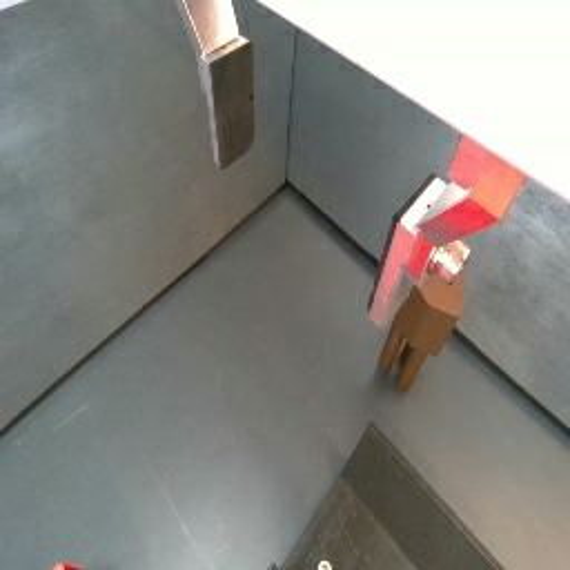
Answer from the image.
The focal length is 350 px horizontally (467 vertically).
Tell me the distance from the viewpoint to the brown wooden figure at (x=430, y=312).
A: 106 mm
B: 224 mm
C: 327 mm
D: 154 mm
B: 224 mm
